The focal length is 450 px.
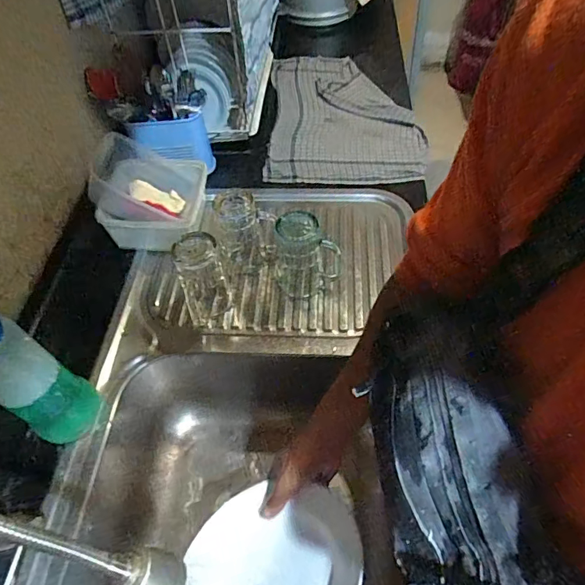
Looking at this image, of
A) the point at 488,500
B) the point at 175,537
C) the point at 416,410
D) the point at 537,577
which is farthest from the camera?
the point at 175,537

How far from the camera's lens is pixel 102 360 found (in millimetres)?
701

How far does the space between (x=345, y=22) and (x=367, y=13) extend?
7.1 centimetres

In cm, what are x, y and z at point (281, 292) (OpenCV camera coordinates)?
(-1.7, 0.0, 73.4)

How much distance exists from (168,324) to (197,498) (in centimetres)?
28.3

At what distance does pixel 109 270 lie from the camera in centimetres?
78.4

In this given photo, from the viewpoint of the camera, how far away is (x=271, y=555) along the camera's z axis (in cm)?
53.8

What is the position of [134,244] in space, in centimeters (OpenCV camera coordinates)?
(-26.9, -8.2, 77.3)

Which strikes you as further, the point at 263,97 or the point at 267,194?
the point at 263,97

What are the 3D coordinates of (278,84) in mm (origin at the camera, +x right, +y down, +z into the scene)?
(-34, -502, 1090)

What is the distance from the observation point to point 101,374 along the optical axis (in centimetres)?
67.5

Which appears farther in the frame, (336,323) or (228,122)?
(228,122)

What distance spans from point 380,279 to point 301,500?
352mm

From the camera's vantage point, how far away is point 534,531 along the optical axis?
0.261m

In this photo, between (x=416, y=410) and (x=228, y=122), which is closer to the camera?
(x=416, y=410)

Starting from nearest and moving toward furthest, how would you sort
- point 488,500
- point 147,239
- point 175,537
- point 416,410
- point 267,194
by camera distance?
1. point 488,500
2. point 416,410
3. point 175,537
4. point 147,239
5. point 267,194

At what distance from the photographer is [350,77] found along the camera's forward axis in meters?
1.104

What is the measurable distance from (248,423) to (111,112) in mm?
582

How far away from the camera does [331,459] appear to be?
1.819 feet

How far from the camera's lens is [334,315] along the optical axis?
0.702 m

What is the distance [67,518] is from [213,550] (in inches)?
7.12

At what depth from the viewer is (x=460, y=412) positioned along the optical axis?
297 millimetres

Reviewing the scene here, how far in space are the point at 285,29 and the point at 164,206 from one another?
0.729m
